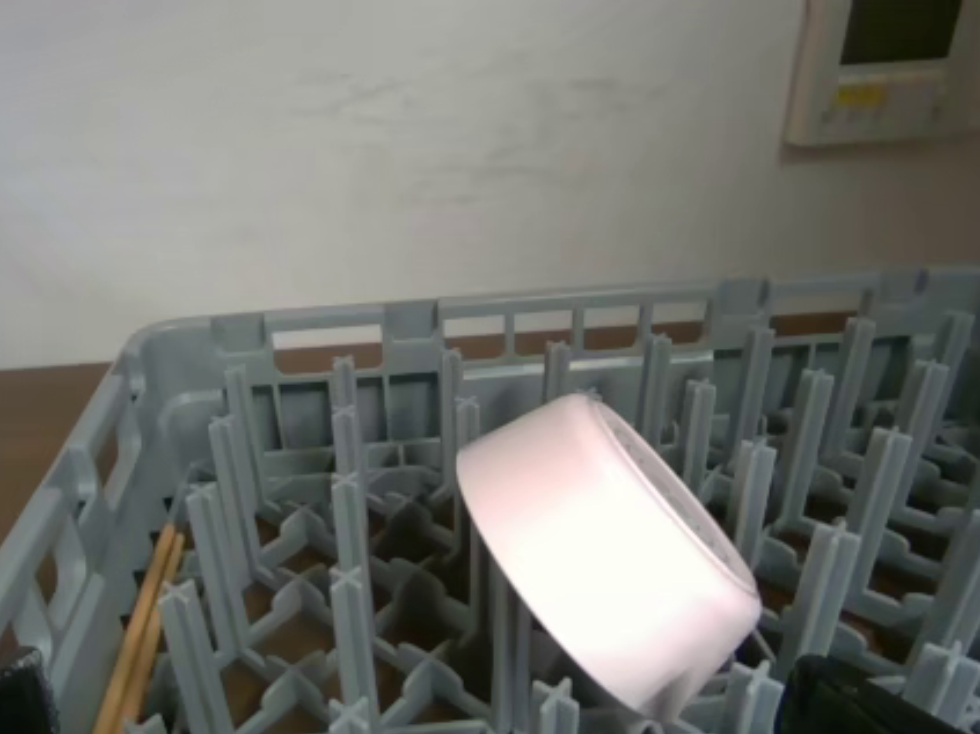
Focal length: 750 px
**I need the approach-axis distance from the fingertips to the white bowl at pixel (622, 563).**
111 millimetres.

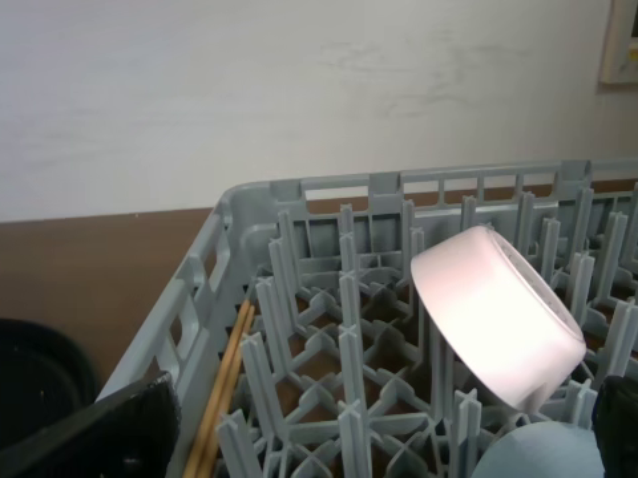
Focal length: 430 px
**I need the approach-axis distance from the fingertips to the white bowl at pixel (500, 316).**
113 millimetres.

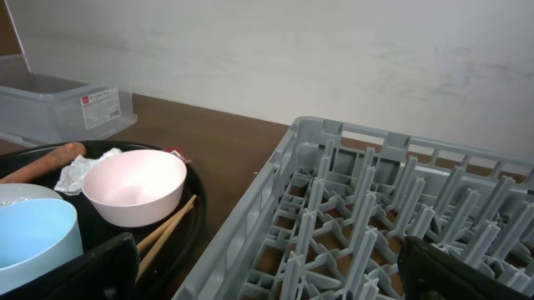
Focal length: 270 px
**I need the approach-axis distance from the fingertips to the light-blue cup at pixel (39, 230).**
114 millimetres.

